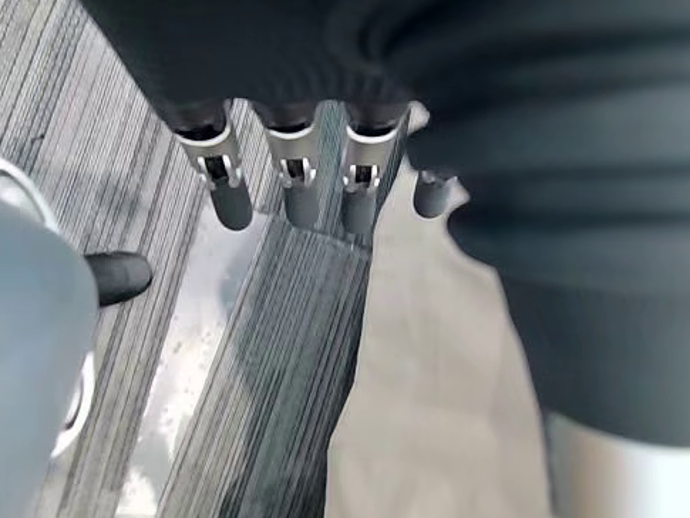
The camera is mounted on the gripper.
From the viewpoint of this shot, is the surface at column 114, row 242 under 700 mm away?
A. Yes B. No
A.
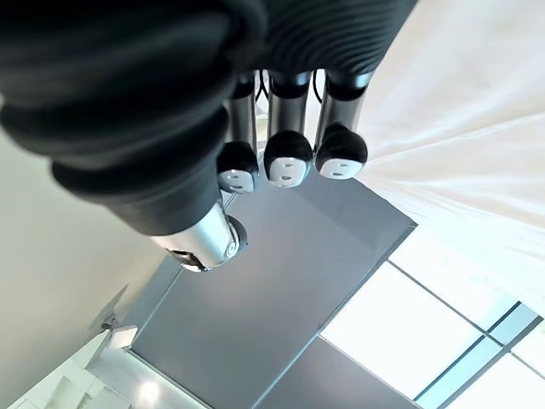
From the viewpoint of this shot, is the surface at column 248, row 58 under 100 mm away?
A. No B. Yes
B.
